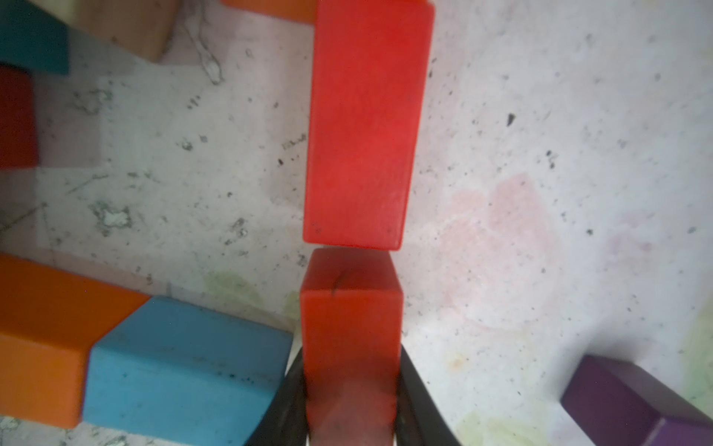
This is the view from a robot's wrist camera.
(1) Next: point (526, 432) or point (469, 211), which is closer to the camera?
Solution: point (469, 211)
(2) How far is point (469, 211) to point (447, 101)? Report lengths in meters.
Solution: 0.040
(3) i need the depth for point (513, 87)
Report lengths in meters.
Solution: 0.090
(4) How far back from the lens is point (447, 101)? Report lengths in meters.
Solution: 0.090
(5) How far is point (637, 28) from where the picture was taken? Report lengths in meters.
Solution: 0.087
(6) distance point (440, 164) and point (637, 28)
Report lengths in meters.
Solution: 0.080
(7) I'd like the distance from the camera to point (253, 212). Report lengths in meters.
Solution: 0.095
(8) What is the depth value of point (440, 164)? Report lengths in meters.
Solution: 0.095
